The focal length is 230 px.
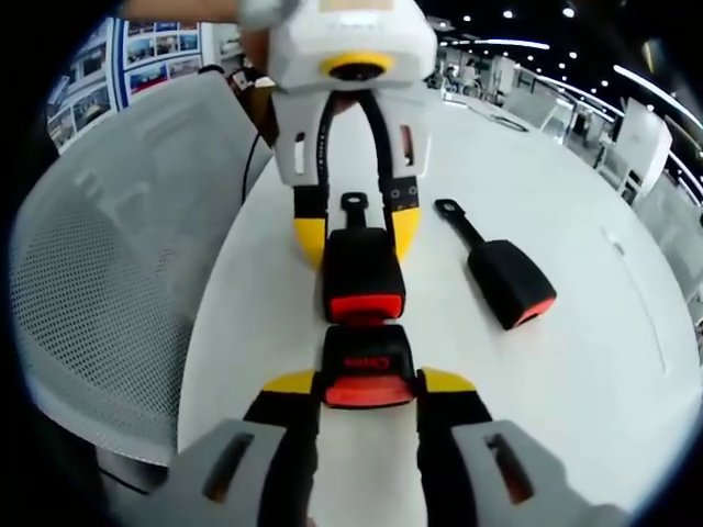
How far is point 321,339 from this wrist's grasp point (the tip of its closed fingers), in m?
0.040

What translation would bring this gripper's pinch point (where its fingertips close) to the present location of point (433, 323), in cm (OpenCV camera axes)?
(4.8, -2.4, 3.0)

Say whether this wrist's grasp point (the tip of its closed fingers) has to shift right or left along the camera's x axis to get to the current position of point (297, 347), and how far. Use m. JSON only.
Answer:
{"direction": "left", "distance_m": 0.045}

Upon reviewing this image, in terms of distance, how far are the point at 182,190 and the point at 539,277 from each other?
13.05 inches

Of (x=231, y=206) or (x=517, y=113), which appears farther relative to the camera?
(x=517, y=113)

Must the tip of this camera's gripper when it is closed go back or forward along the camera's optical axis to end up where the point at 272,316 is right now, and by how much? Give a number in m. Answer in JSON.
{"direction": "forward", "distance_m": 0.033}

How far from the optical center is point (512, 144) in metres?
0.461

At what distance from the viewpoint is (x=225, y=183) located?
0.806 feet

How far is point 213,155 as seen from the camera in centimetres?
22.5

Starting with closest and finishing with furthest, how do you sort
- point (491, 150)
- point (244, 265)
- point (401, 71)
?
1. point (401, 71)
2. point (244, 265)
3. point (491, 150)

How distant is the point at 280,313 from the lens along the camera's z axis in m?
0.160

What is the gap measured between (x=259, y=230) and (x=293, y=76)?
0.162 metres

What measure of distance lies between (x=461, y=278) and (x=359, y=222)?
0.103 meters

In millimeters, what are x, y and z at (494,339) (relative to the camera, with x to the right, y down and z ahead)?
(99, 51, 144)

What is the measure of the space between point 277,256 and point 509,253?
19.6 cm

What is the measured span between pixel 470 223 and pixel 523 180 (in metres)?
0.233

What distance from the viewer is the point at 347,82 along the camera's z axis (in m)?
0.095

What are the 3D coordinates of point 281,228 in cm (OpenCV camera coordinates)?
(-7.6, -4.0, 21.8)

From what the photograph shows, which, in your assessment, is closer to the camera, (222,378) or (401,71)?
(401,71)

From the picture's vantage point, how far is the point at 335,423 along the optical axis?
114mm

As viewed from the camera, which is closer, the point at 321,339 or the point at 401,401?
the point at 401,401

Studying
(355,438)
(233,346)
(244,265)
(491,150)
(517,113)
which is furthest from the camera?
(517,113)

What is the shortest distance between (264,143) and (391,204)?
0.317m

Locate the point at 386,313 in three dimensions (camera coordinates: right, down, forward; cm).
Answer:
(1.7, 2.7, 14.3)

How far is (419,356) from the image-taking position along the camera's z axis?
5.52 inches

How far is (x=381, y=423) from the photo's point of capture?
114 mm

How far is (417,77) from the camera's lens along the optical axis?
0.089m
